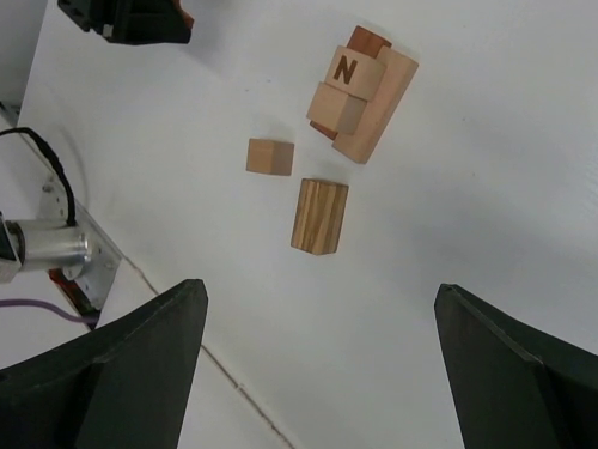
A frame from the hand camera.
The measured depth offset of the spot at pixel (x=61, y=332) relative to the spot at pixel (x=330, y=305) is 272 mm.
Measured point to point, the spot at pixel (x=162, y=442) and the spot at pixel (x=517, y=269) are 278 mm apart.
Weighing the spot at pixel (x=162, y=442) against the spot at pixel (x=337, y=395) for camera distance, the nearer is the spot at pixel (x=162, y=442).
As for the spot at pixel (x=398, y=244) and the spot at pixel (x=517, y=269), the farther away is the spot at pixel (x=398, y=244).
